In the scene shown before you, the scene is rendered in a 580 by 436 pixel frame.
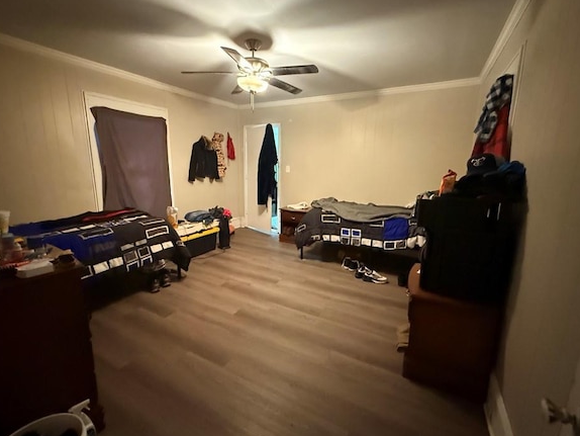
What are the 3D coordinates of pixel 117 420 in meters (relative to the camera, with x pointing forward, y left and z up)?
(1.49, 0.93, -1.09)

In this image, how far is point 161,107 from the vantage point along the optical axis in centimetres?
392

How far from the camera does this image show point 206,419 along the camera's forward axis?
59.7 inches

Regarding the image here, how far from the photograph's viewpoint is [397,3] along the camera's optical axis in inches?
75.7

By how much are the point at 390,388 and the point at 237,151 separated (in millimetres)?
4740

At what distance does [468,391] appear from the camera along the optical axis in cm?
166

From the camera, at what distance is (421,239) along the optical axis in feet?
10.4

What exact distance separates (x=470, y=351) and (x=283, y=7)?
2.57 m

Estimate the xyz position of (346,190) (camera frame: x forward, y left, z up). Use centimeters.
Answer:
(471, -95, 47)

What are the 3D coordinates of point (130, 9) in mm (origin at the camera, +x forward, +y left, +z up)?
(2010, 1180, 1545)

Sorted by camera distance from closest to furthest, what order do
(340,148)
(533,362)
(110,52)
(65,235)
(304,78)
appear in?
(533,362) < (65,235) < (110,52) < (304,78) < (340,148)

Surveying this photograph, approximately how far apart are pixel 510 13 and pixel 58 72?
4149 millimetres

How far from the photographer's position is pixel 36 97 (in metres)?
2.75

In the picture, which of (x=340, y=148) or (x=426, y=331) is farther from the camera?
(x=340, y=148)

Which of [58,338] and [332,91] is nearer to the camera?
[58,338]

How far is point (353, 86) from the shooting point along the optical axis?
395cm

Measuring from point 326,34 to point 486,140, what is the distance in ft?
5.16

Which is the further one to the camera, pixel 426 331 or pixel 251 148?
pixel 251 148

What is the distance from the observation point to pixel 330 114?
4585 mm

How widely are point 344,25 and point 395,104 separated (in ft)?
7.09

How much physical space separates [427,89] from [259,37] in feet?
8.52

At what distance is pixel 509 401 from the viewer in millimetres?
1333

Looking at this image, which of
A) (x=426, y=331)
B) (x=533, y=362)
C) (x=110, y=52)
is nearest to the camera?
(x=533, y=362)
